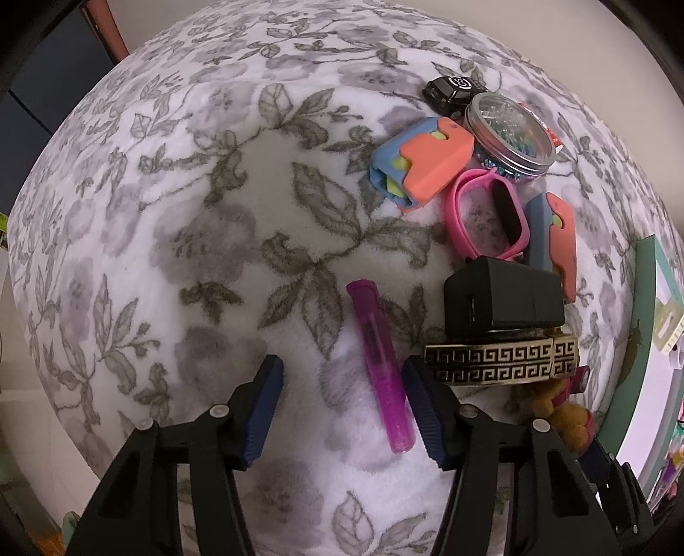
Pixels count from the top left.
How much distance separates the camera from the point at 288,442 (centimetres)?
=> 11.4cm or so.
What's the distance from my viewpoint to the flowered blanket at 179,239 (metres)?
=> Its depth is about 0.133m.
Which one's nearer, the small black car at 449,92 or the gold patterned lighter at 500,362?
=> The gold patterned lighter, by the look of it.
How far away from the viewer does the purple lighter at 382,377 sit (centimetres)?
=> About 11.0cm.
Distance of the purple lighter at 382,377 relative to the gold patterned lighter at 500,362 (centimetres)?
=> Close to 5.4cm.
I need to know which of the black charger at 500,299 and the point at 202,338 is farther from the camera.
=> The point at 202,338 is more distant.
